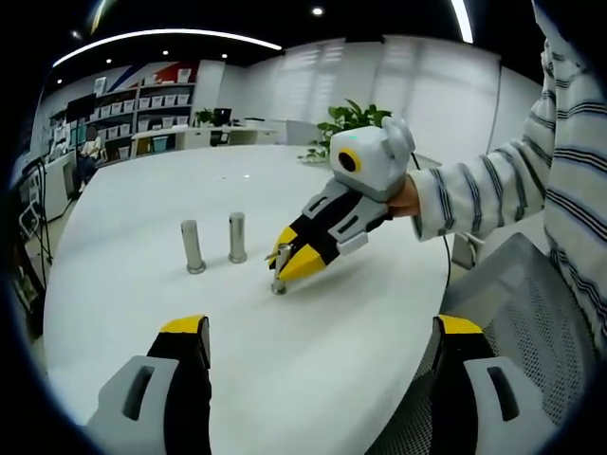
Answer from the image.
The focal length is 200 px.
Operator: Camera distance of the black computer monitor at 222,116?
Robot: 2995 mm
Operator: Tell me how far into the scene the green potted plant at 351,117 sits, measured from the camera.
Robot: 882 mm
